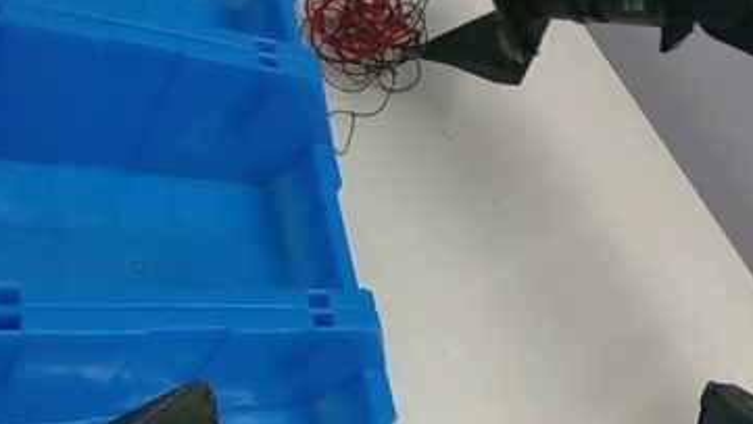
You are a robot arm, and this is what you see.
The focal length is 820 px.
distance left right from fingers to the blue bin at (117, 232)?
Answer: Maybe 19.7 cm to the left.
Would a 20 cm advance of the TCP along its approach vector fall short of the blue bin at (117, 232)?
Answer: yes
